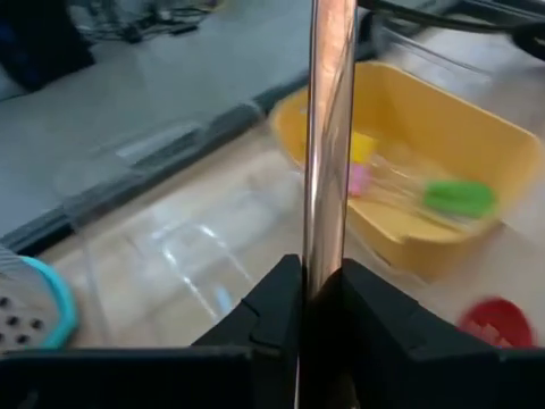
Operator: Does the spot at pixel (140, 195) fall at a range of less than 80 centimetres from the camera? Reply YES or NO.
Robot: YES
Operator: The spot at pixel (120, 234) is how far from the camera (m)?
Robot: It's about 0.415 metres away.
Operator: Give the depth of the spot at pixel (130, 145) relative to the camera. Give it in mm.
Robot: Depth: 524 millimetres.
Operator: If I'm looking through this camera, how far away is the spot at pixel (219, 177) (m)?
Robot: 0.470 metres, roughly.
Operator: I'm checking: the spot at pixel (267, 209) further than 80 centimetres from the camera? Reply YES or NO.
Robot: NO
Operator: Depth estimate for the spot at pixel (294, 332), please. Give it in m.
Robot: Around 0.075 metres.
